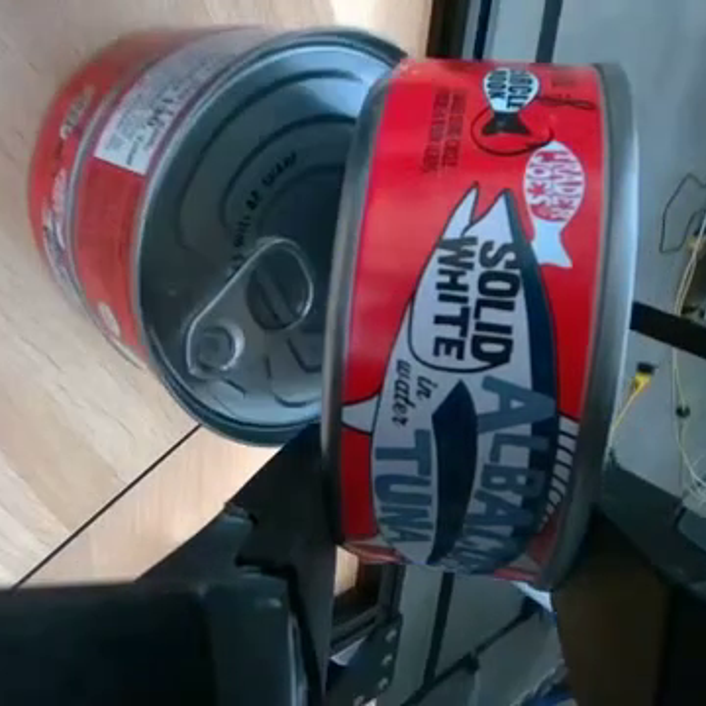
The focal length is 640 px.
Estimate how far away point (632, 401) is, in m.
2.852
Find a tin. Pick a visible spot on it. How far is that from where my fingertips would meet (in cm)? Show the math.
Where the fingertips would meet: pixel (429, 459), depth ≈ 10.9 cm
Tin: pixel (489, 226), depth ≈ 7.5 cm
Forward = object depth − fingertip depth = 7.5 − 10.9 = -3.4 cm
Right of the fingertips ≈ 0.4 cm
Down from the fingertips ≈ -3.3 cm
Straight-line distance = √(forward² + right² + down²) = √((-3.4)² + 0.4² + (-3.3)²) = 4.8 cm
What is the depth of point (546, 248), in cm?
7.4
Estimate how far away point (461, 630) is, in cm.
255.2
